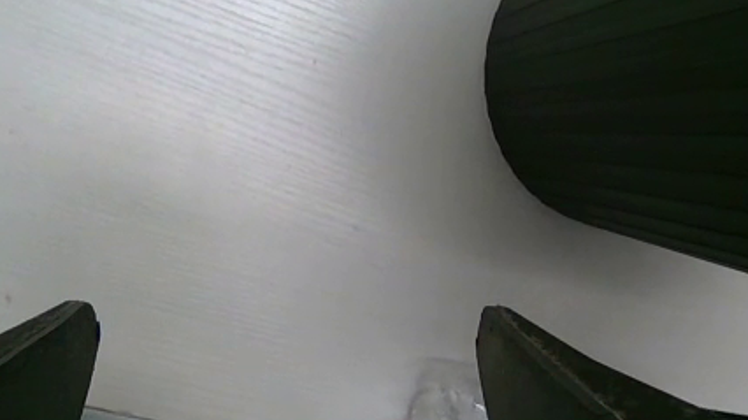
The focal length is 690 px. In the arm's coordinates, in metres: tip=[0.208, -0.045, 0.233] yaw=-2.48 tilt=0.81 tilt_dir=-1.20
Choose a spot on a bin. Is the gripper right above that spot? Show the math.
Bin: pixel (708, 78)
Going straight down, the gripper lands at: (178, 227)
Error right in the image ≈ 0.158 m
Error up in the image ≈ 0.062 m
Image right, in the arm's axes = (cos(yaw), sin(yaw)) = (cos(-2.48), sin(-2.48)) = (-0.789, -0.614)
Image up, in the arm's axes = (-sin(yaw), cos(yaw)) = (0.614, -0.789)
Move = error right × image right + error up × image up = 0.158 × (-0.789, -0.614) + 0.062 × (0.614, -0.789) = (-0.087, -0.146) m
New position = tip + move = (0.208, -0.045) + (-0.087, -0.146) = (0.121, -0.191) m
Length of the move = √((-0.087)² + (-0.146)²) = 0.170 m
Lined up (within 0.02 m)? 0.170 ≥ 0.02, so no
